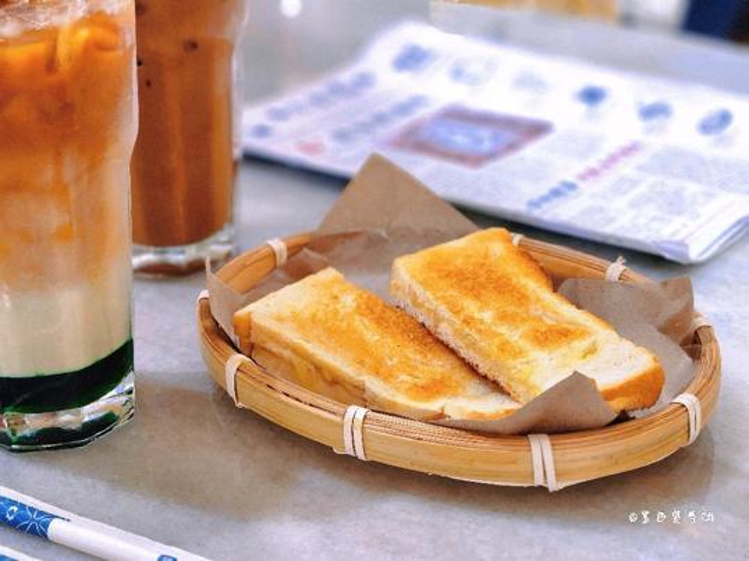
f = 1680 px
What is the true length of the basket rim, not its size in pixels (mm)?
The longest measurement of the basket rim is around 203 mm.

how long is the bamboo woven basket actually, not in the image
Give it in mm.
A ruler laid along the bamboo woven basket would read about 191 mm.

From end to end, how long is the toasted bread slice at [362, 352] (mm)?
At its longest, the toasted bread slice at [362, 352] measures roughly 119 mm.

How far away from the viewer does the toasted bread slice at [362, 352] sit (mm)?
The photo places the toasted bread slice at [362, 352] at a depth of 688 mm.

